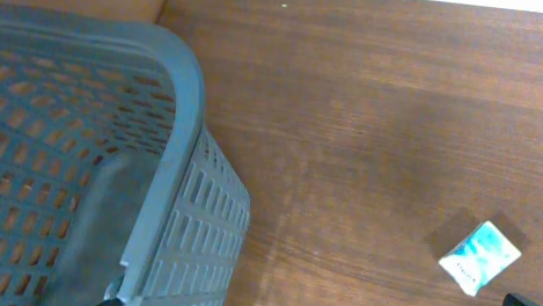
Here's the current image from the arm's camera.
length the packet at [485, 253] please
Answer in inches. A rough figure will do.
About 3 in
